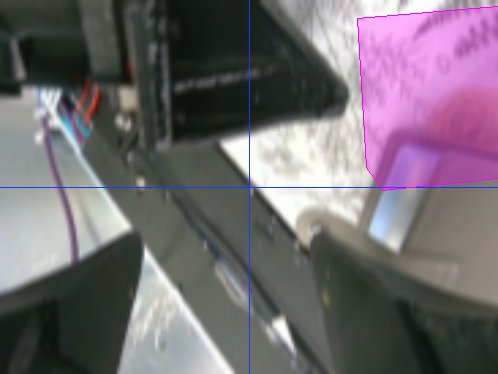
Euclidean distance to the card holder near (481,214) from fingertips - 107 mm
